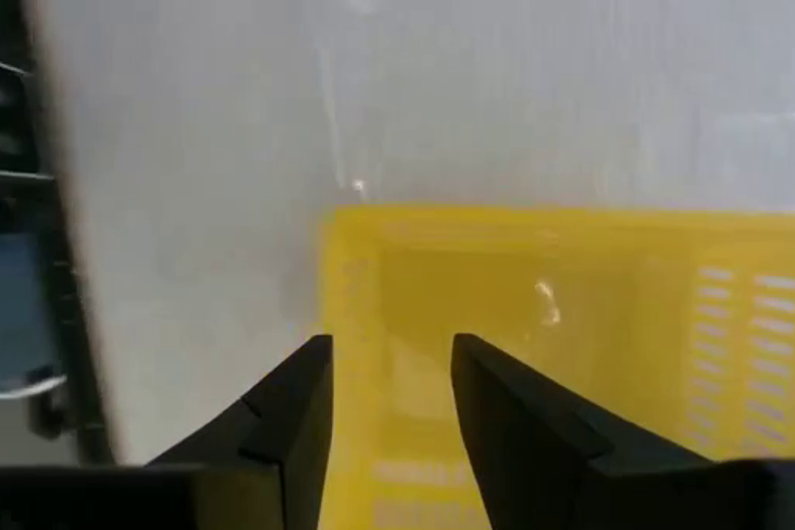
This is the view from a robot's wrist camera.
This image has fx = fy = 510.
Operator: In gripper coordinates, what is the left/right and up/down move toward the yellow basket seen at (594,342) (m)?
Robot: Right 0.086 m / down 0.040 m.
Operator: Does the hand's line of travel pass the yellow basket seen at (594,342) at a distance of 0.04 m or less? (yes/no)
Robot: no
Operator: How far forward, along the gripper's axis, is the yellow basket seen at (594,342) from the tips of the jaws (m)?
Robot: Approximately 0.088 m.
